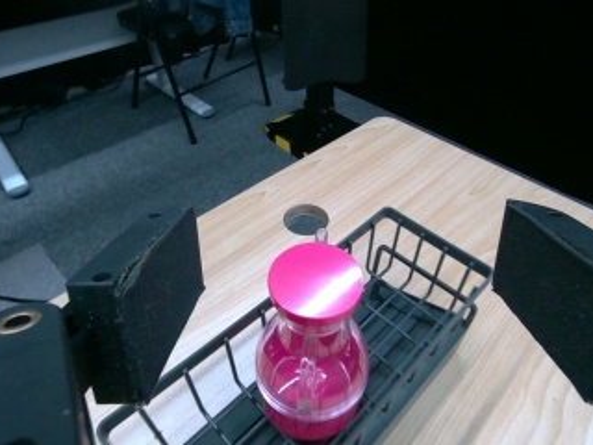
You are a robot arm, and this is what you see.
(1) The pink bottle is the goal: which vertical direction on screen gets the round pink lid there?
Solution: Down
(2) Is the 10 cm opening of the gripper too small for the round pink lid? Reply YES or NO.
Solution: NO
